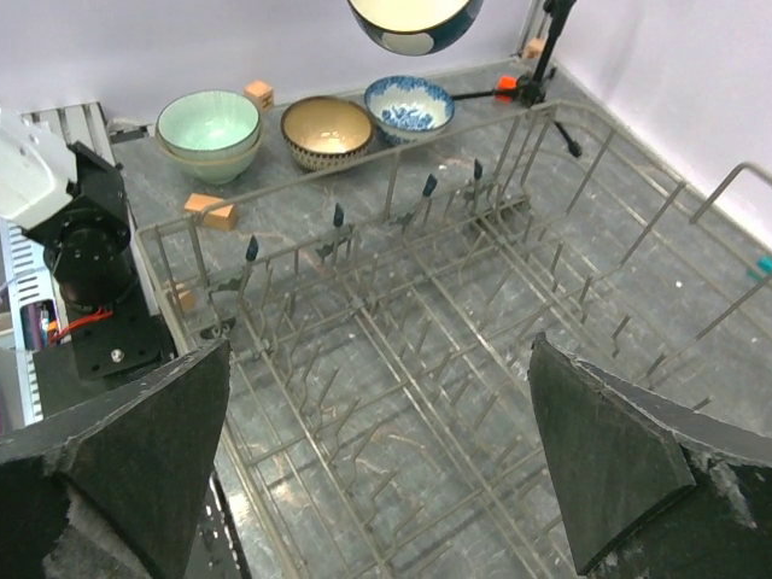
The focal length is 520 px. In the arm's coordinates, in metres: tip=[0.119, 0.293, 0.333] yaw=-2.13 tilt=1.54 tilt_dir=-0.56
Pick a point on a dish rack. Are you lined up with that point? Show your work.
Dish rack: at (385, 282)
Going straight down, the gripper lands at: (338, 562)
Error right in the picture ~ 0.036 m
Error up in the picture ~ 0.276 m
Picture right, in the arm's axes = (cos(yaw), sin(yaw)) = (cos(-2.13), sin(-2.13)) = (-0.531, -0.848)
Picture up, in the arm's axes = (-sin(yaw), cos(yaw)) = (0.848, -0.531)
Move = error right * picture right + error up * picture up = 0.036 * (-0.531, -0.848) + 0.276 * (0.848, -0.531) = (0.215, -0.177) m
Goal = tip + move = (0.119, 0.293) + (0.215, -0.177) = (0.334, 0.116) m
Distance to move = sqrt(0.215**2 + (-0.177)**2) = 0.278 m
Lined up (within 0.02 m)? 0.278 >= 0.02, so no
